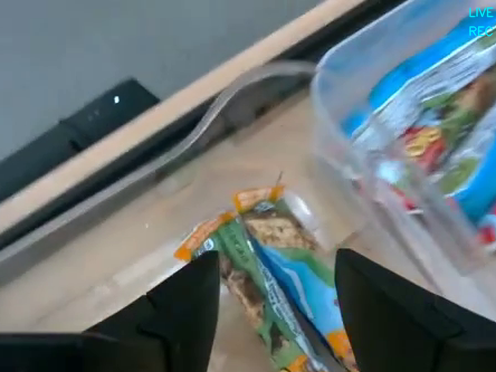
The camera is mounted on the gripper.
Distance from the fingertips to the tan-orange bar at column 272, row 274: 7.8cm.
